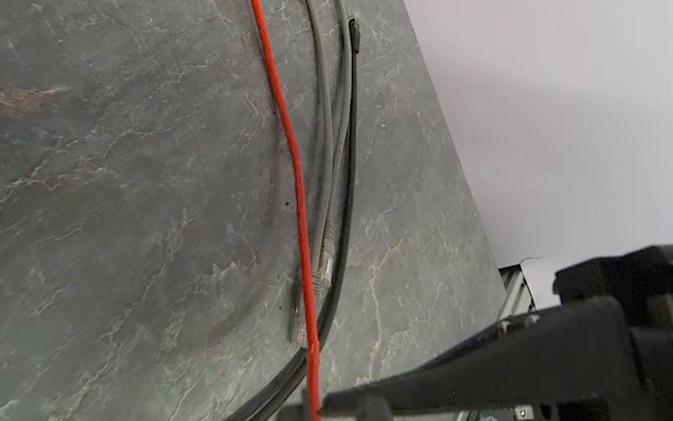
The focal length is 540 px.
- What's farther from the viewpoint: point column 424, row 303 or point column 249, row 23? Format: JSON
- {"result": "point column 424, row 303"}
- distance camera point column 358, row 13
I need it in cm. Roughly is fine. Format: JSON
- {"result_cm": 53}
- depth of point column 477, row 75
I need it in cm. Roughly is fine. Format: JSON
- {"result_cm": 70}
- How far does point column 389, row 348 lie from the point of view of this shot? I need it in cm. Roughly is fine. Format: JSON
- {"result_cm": 42}
